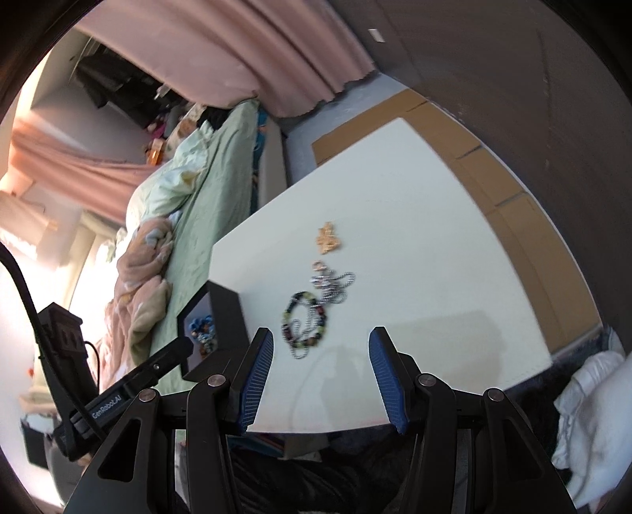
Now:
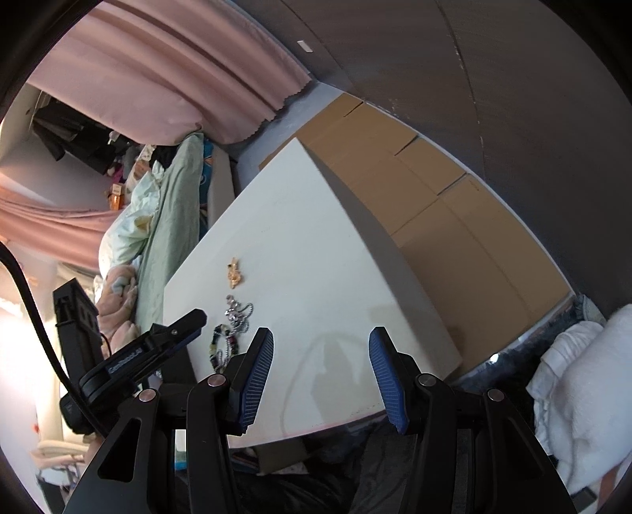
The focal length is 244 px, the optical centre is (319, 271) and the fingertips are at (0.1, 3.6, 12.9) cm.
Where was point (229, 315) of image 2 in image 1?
[317, 283]
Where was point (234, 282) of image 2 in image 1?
[328, 248]
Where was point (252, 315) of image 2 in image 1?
[352, 286]
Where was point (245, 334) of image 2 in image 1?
[338, 305]
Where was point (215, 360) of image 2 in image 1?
[288, 331]
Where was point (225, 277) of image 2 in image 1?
[311, 241]
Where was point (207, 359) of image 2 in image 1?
[276, 328]
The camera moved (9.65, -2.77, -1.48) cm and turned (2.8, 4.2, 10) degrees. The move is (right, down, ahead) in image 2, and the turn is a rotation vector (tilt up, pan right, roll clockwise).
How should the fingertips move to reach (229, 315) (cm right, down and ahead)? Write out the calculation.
Same point in image 1: (317, 283)
Lens distortion: too large to triangulate
Estimated depth ≈ 30.0 cm
Right of the camera ≈ -11.8 cm
Down from the camera ≈ 5.8 cm
From the fingertips = (right, down, depth) - fingertips = (-11.8, 5.8, 30.0) - (0.1, 3.6, 12.9) = (-11.9, 2.2, 17.1) cm
If I closed now, would that point be between the fingertips? no
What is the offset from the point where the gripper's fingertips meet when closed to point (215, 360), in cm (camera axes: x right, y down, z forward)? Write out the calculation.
Same point in image 1: (288, 331)
Lens distortion: too large to triangulate
Estimated depth ≈ 29.1 cm
Right of the camera ≈ -14.0 cm
Down from the camera ≈ 12.0 cm
From the fingertips = (right, down, depth) - fingertips = (-14.0, 12.0, 29.1) - (0.1, 3.6, 12.9) = (-14.1, 8.4, 16.2) cm
If I closed now, would that point be between the fingertips? no
